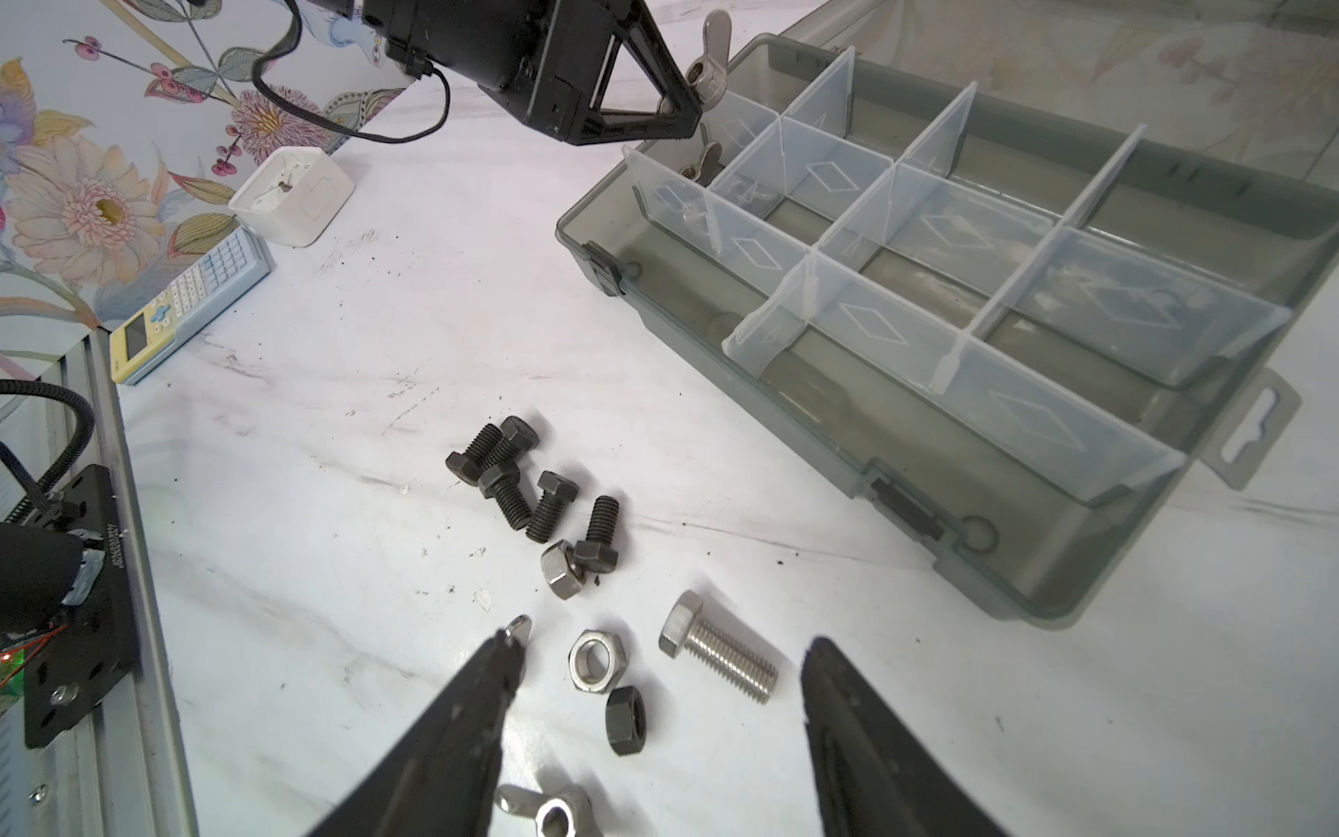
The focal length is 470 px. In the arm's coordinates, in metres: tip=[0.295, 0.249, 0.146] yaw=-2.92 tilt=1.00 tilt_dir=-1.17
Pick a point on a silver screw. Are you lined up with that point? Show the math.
Silver screw: pixel (717, 651)
Where the gripper would land if it went straight down: (725, 668)
Offset right in the picture ≈ -0.003 m
Offset up in the picture ≈ 0.006 m
Picture right, in the arm's axes = (cos(yaw), sin(yaw)) = (cos(-2.92), sin(-2.92)) = (-0.976, -0.220)
Picture up, in the arm's axes = (-sin(yaw), cos(yaw)) = (0.220, -0.976)
Move = offset right × picture right + offset up × picture up = -0.003 × (-0.976, -0.220) + 0.006 × (0.220, -0.976) = (0.004, -0.005) m
New position = tip + move = (0.295, 0.249) + (0.004, -0.005) = (0.299, 0.244) m
Distance to move = √(0.004² + (-0.005)²) = 0.006 m
Lined up (within 0.02 m)? 0.006 < 0.02, so yes
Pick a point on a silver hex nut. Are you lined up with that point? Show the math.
Silver hex nut: pixel (597, 662)
Where the gripper would land if it went straight down: (725, 668)
Offset right in the picture ≈ -0.064 m
Offset up in the picture ≈ 0.003 m
Picture right, in the arm's axes = (cos(yaw), sin(yaw)) = (cos(-2.92), sin(-2.92)) = (-0.976, -0.220)
Picture up, in the arm's axes = (-sin(yaw), cos(yaw)) = (0.220, -0.976)
Move = offset right × picture right + offset up × picture up = -0.064 × (-0.976, -0.220) + 0.003 × (0.220, -0.976) = (0.063, 0.011) m
New position = tip + move = (0.295, 0.249) + (0.063, 0.011) = (0.358, 0.260) m
Distance to move = √(0.063² + 0.011²) = 0.064 m
Lined up (within 0.02 m)? 0.064 ≥ 0.02, so no
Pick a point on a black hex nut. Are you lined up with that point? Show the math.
Black hex nut: pixel (625, 720)
Where the gripper would land if it went straight down: (725, 668)
Offset right in the picture ≈ -0.043 m
Offset up in the picture ≈ -0.017 m
Picture right, in the arm's axes = (cos(yaw), sin(yaw)) = (cos(-2.92), sin(-2.92)) = (-0.976, -0.220)
Picture up, in the arm's axes = (-sin(yaw), cos(yaw)) = (0.220, -0.976)
Move = offset right × picture right + offset up × picture up = -0.043 × (-0.976, -0.220) + (-0.017) × (0.220, -0.976) = (0.038, 0.026) m
New position = tip + move = (0.295, 0.249) + (0.038, 0.026) = (0.333, 0.275) m
Distance to move = √(0.038² + 0.026²) = 0.046 m
Lined up (within 0.02 m)? 0.046 ≥ 0.02, so no
